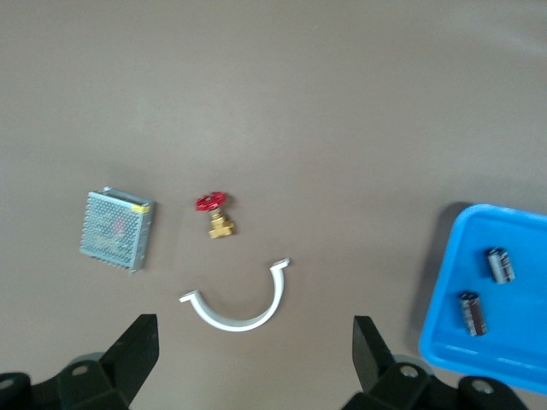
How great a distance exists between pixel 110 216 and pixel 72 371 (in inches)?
19.96

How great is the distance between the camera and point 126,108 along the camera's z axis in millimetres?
564

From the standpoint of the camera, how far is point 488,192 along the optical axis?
497 millimetres

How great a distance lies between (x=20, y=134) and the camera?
60.0cm

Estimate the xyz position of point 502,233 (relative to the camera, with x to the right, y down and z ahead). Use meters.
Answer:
(0.344, 0.038, 0.500)

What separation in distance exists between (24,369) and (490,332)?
877 mm

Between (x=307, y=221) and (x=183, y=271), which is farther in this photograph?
(x=183, y=271)

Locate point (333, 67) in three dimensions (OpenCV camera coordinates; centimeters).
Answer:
(8.8, -21.7, 50.6)

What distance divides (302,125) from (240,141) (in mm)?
103

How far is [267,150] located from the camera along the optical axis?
1.766ft

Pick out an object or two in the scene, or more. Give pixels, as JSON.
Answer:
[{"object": "metal mesh box", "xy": [116, 229]}]

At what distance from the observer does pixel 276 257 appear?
0.560m

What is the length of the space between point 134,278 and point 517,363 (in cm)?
66.0

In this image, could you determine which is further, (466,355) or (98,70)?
(98,70)

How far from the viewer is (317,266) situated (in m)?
0.552

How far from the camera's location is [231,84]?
1.747ft

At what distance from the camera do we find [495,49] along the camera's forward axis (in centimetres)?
47.1
